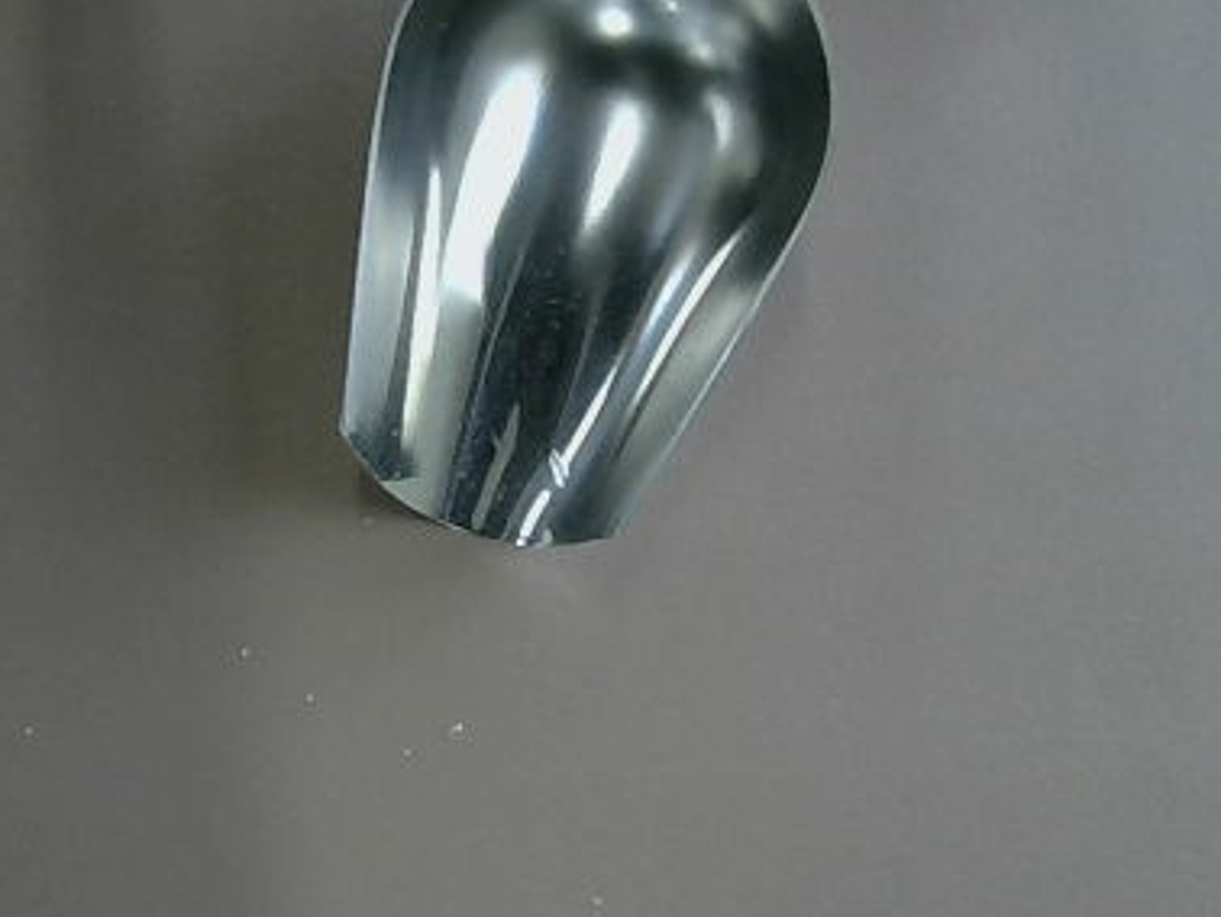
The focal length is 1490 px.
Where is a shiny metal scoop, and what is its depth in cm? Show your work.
Pixel: (573, 250)
Endpoints: (374, 124), (817, 176)
Size in the image = √((817 - 374)² + (176 - 124)²) = 446 px
True size ≈ 9.6 cm
Depth = focal length · true size / size in the image = 1490 · 9.6 / 446 = 32.1 cm
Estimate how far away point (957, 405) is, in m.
0.360
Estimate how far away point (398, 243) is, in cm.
32.2
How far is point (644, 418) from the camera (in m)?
0.337
